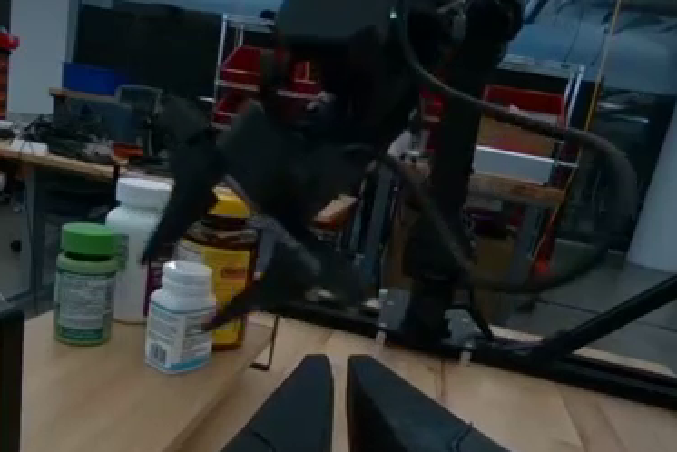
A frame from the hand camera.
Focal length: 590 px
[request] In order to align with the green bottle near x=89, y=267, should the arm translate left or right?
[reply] left
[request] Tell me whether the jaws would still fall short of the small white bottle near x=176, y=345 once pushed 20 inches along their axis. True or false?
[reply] false
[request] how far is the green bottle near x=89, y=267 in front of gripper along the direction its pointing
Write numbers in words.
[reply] fourteen inches
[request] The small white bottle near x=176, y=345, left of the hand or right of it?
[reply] left
